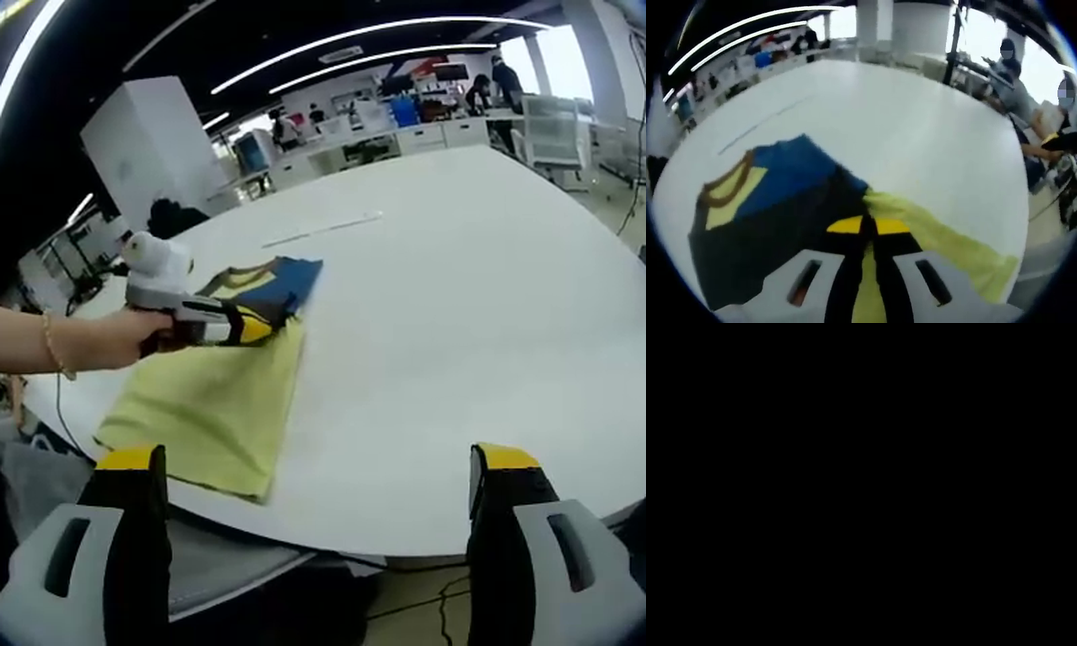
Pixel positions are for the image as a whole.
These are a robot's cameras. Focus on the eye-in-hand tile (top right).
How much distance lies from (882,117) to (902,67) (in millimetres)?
4425

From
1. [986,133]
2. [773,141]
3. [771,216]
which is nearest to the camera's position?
[771,216]

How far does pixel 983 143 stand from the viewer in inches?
8.80

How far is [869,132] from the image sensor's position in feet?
0.768

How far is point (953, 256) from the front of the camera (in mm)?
100

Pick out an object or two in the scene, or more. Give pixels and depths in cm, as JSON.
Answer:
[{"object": "garment", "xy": [773, 202], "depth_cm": 13.7}]

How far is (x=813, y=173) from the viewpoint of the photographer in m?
0.167

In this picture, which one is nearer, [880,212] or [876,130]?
[880,212]

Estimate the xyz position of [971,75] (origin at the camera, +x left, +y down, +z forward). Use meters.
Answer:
(-1.248, -0.986, 1.149)

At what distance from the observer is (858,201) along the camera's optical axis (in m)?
0.141

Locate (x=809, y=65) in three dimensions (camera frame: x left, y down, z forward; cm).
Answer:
(35.9, -57.9, 70.5)

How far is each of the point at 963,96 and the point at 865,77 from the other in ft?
1.167

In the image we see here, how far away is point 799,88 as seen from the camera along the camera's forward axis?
39.6cm

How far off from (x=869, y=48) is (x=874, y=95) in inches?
124.47

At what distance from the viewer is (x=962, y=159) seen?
0.195 meters

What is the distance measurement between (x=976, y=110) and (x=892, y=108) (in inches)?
11.52

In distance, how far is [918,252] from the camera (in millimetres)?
60
